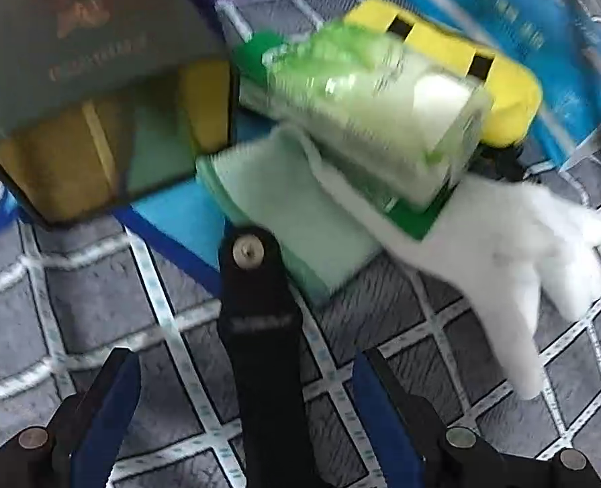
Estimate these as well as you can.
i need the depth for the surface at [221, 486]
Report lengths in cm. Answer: Roughly 11.4cm
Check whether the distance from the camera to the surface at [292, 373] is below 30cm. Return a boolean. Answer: True
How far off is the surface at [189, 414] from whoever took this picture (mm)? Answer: Roughly 121mm
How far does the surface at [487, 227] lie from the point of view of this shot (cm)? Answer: Roughly 13.9cm
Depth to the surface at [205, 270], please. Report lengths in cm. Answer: Roughly 14.0cm
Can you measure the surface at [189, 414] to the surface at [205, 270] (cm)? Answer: Roughly 5.0cm
